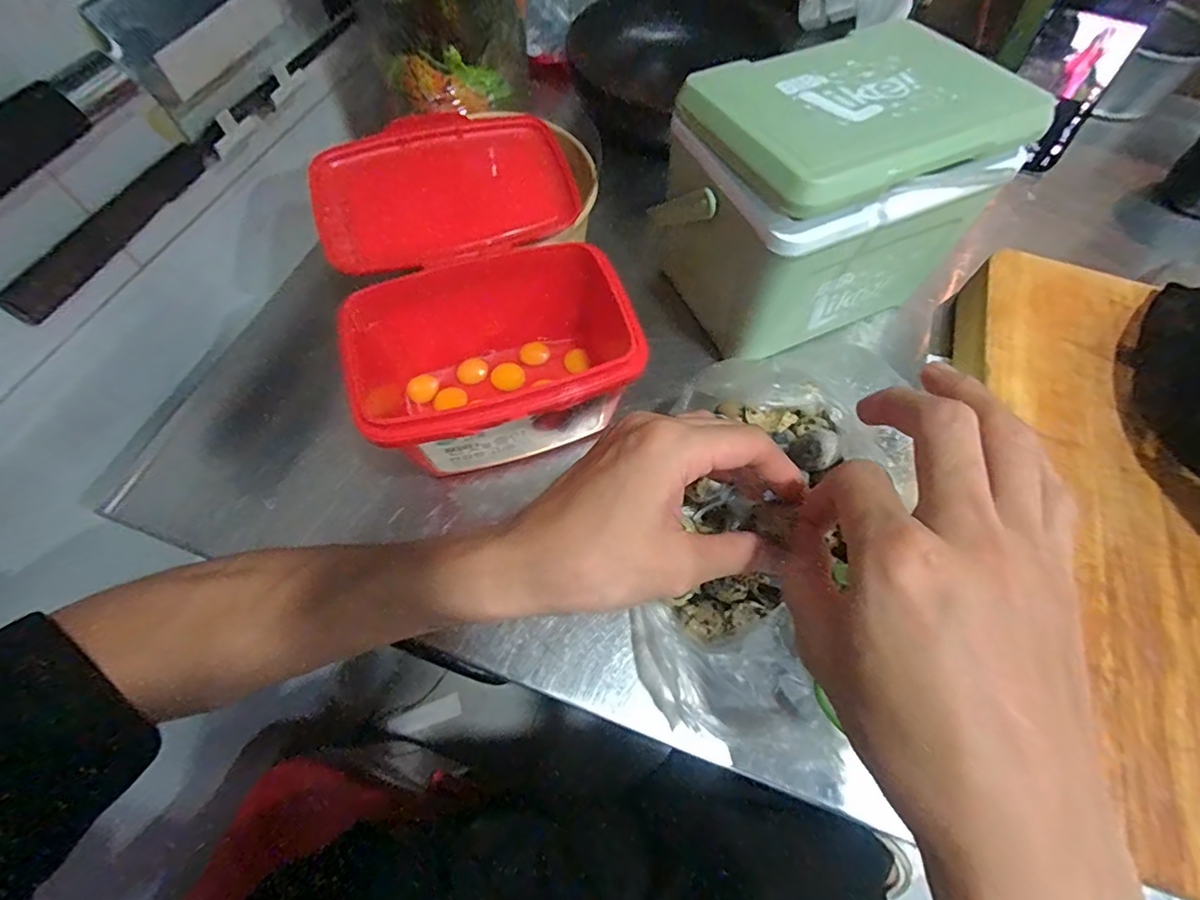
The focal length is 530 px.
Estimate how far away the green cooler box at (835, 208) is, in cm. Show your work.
Opposite edges: (670, 123), (1051, 121)
Real span ≈ 25.1 cm
Apparent span = sqrt((1051 - 670)^2 + (123 - 121)^2) = 381 px
Distance = focal length * real span / apparent span = 530 * 25.1 / 381 = 34.9 cm
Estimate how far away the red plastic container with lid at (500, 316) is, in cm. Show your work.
Opposite edges: (426, 115), (512, 463)
Real span ≈ 23.5 cm
Apparent span = sqrt((512 - 426)^2 + (463 - 115)^2) = 358 px
Distance = focal length * real span / apparent span = 530 * 23.5 / 358 = 34.8 cm
